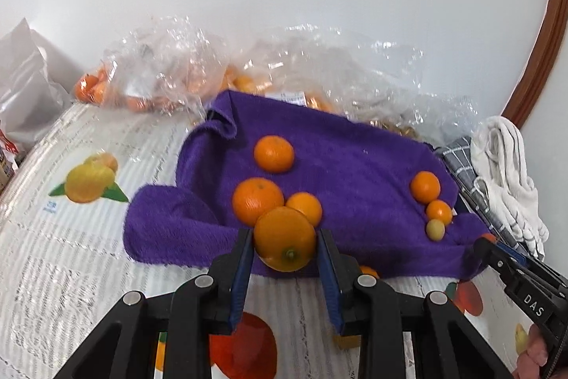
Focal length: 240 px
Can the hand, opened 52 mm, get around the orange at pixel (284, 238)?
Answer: Yes.
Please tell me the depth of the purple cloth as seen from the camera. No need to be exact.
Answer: 295 mm.
